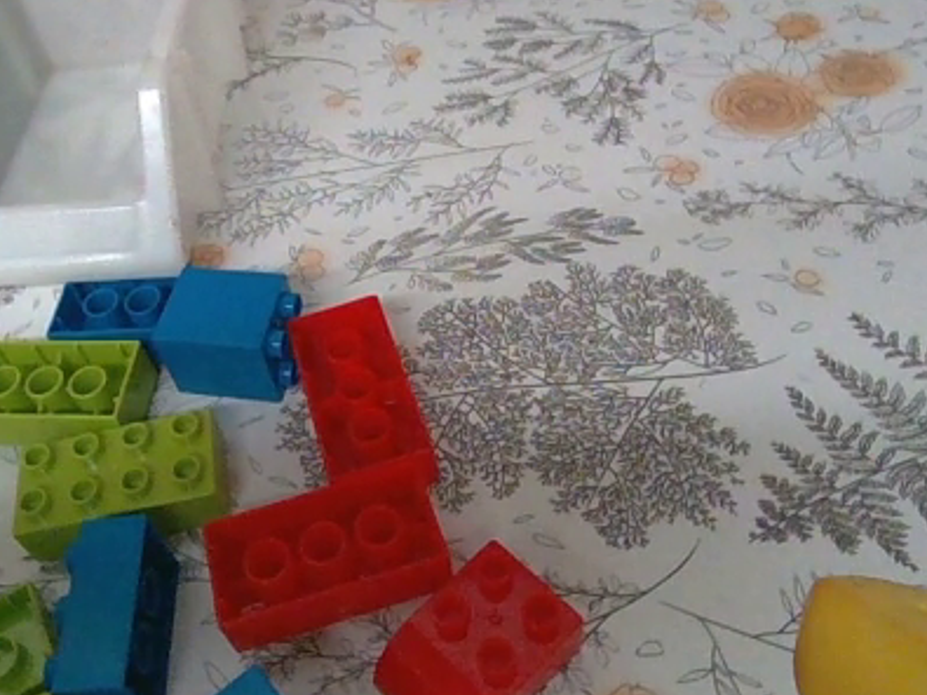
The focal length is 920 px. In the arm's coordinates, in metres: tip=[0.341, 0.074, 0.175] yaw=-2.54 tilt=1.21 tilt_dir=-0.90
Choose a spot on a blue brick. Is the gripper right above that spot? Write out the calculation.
Blue brick: pixel (116, 618)
Where the gripper would land: below the image
Gap right in the image ≈ -0.084 m
Gap up in the image ≈ 0.064 m
Image right, in the arm's axes = (cos(yaw), sin(yaw)) = (cos(-2.54), sin(-2.54)) = (-0.824, -0.566)
Image up, in the arm's axes = (-sin(yaw), cos(yaw)) = (0.566, -0.824)
Move = gap right × image right + gap up × image up = -0.084 × (-0.824, -0.566) + 0.064 × (0.566, -0.824) = (0.105, -0.005) m
Target = tip + move = (0.341, 0.074) + (0.105, -0.005) = (0.446, 0.069) m
Distance to move = √(0.105² + (-0.005)²) = 0.105 m
Lined up (within 0.02 m)? 0.105 ≥ 0.02, so no
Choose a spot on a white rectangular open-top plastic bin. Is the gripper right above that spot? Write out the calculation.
White rectangular open-top plastic bin: pixel (36, 118)
Where the gripper would land: below the image
Gap right in the image ≈ -0.173 m
Gap up in the image ≈ 0.329 m
Image right, in the arm's axes = (cos(yaw), sin(yaw)) = (cos(-2.54), sin(-2.54)) = (-0.824, -0.566)
Image up, in the arm's axes = (-sin(yaw), cos(yaw)) = (0.566, -0.824)
Move = gap right × image right + gap up × image up = -0.173 × (-0.824, -0.566) + 0.329 × (0.566, -0.824) = (0.329, -0.173) m
Target = tip + move = (0.341, 0.074) + (0.329, -0.173) = (0.670, -0.099) m
Distance to move = √(0.329² + (-0.173)²) = 0.372 m
Lined up (within 0.02 m)? 0.372 ≥ 0.02, so no
